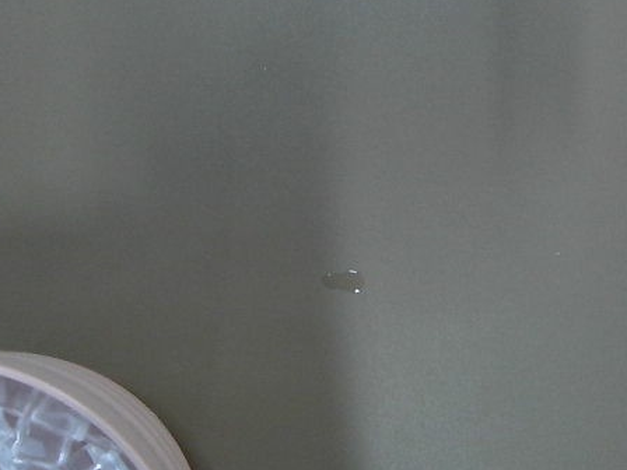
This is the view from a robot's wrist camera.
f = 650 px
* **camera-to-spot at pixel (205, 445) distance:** 35.3 centimetres
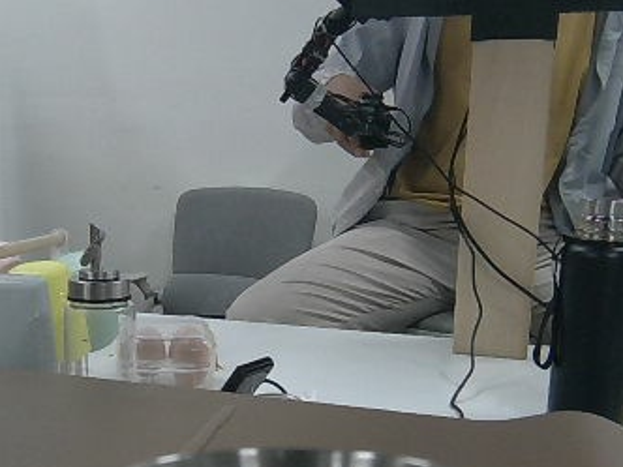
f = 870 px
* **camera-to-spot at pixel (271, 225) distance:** 239.9 centimetres
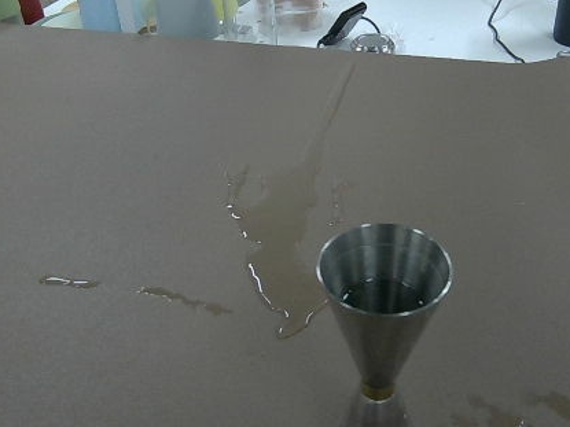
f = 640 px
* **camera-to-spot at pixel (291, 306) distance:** 37.2 centimetres
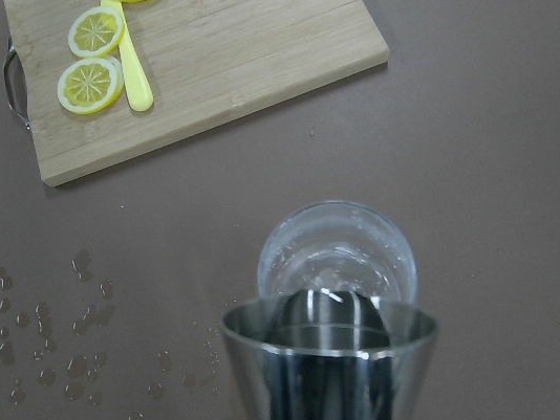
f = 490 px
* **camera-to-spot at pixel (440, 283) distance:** 37.7 centimetres
